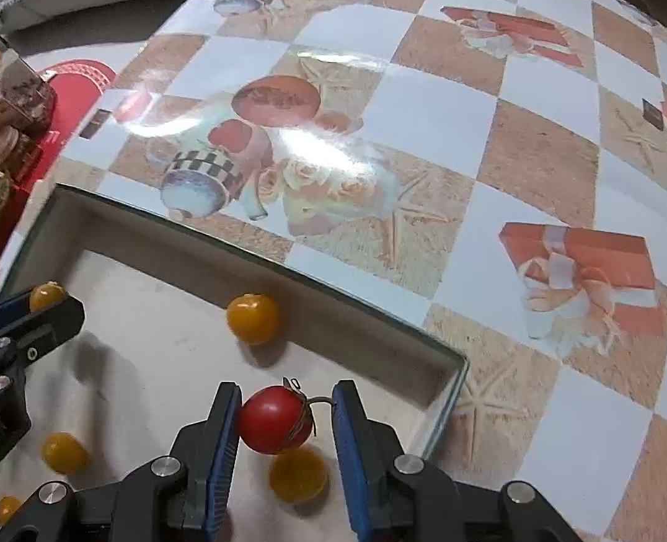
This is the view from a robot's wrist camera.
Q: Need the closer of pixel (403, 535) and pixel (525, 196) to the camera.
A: pixel (403, 535)
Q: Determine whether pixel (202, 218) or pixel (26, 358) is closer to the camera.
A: pixel (26, 358)
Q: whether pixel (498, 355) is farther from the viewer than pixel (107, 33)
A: no
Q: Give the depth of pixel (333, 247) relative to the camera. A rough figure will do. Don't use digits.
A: seventeen centimetres
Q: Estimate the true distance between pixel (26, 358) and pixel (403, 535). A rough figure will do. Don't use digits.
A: fourteen centimetres
